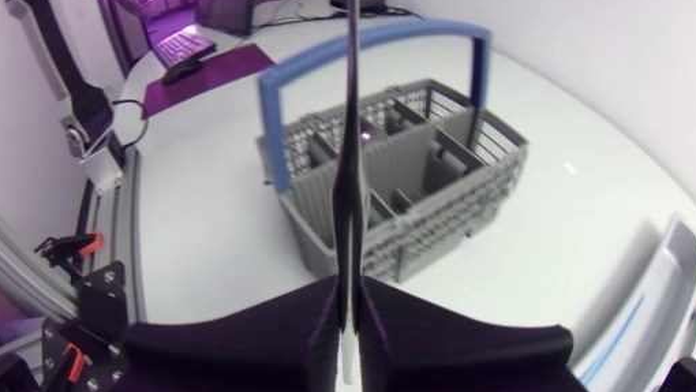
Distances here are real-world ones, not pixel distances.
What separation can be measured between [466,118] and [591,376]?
0.988 feet

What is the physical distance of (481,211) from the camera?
278 mm

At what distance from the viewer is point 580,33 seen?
1.548 ft

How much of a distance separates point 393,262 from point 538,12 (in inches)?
28.06

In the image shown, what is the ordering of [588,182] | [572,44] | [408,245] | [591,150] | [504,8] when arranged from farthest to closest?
[504,8], [572,44], [591,150], [588,182], [408,245]

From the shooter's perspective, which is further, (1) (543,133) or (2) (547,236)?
(1) (543,133)

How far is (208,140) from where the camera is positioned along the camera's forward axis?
0.495m

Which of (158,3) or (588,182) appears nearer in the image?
(588,182)

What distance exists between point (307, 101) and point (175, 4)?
20.106ft

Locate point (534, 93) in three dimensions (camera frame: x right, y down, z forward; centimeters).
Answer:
(39.9, -22.2, 55.5)

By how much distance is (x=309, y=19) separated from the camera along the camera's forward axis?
96.3 cm

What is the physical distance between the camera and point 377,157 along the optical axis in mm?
269

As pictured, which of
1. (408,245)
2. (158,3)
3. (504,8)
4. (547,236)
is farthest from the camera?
(158,3)

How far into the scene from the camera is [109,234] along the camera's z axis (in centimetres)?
31.4

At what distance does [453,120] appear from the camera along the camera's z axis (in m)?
0.290

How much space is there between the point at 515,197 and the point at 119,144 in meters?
0.606

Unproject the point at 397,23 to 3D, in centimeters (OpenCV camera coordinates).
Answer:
(3.5, -12.3, 19.6)

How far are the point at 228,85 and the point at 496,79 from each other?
0.598 metres

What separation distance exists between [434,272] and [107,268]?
367 millimetres

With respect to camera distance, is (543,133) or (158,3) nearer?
(543,133)

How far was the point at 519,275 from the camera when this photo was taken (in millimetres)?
292

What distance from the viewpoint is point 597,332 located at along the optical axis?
22.8cm

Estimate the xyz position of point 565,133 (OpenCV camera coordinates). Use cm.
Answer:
(39.8, -11.7, 45.9)
